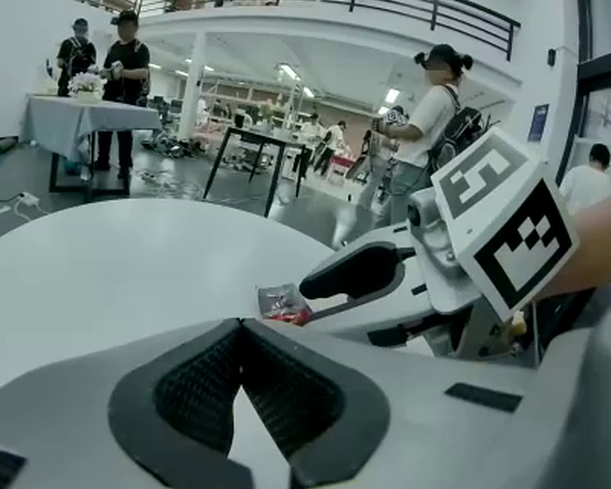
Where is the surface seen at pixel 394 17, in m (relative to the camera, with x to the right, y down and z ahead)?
(1.775, -3.551, 2.809)

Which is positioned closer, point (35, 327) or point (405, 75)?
point (35, 327)

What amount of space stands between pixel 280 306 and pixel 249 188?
2863 mm

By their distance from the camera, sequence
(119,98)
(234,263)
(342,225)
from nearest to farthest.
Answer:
(234,263) < (119,98) < (342,225)

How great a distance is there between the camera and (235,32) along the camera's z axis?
309.4cm

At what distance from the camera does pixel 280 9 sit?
2749 mm

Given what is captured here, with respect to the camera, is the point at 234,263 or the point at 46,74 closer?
the point at 234,263

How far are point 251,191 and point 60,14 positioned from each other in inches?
167.91

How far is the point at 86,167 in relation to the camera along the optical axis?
2.972 feet

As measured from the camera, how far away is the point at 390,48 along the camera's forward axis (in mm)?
2918

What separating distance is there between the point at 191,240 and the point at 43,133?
5.607ft

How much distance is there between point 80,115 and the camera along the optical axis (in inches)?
28.90

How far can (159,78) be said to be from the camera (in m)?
4.311

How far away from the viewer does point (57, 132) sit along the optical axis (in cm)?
76.0

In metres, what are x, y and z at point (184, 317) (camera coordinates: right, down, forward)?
(-0.107, 0.071, 0.192)

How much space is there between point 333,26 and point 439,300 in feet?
14.552

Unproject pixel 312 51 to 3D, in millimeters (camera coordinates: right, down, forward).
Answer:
(362, -3697, 3672)

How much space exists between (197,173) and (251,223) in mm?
2872

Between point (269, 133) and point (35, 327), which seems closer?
point (35, 327)

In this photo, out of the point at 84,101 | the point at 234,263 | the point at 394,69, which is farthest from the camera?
the point at 394,69

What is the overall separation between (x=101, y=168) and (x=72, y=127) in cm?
137.7

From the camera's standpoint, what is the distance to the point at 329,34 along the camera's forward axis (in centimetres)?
293.8

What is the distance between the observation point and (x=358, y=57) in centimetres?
352.5
